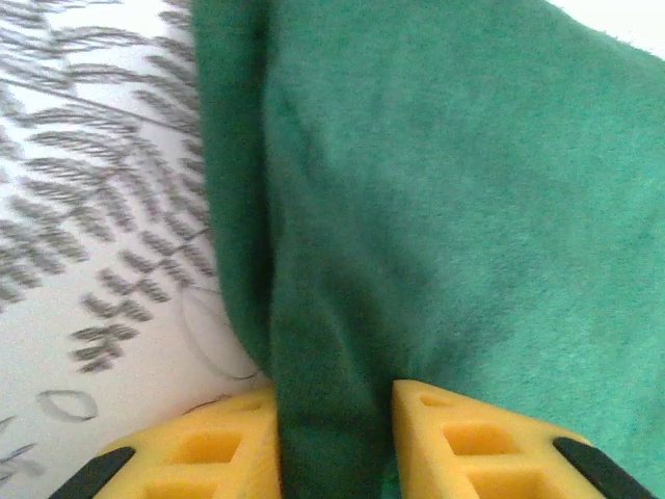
Say the depth of the spot at pixel (189,265). Roughly is fine.
84 mm
In this picture, how far from the camera is the spot at pixel (349,148)? Roughly is fine.
98 mm
Camera-to-spot at pixel (4,128) range? Roughly is fine.
68 mm
distance from camera to the spot at pixel (382,84)? Roughly is fine.
103 mm
From where this photo was taken, how far away is the spot at pixel (383,89)? Roughly is fine.
103 mm
Which one's nearer, the spot at pixel (431,95) or the spot at pixel (273,434)?
the spot at pixel (273,434)
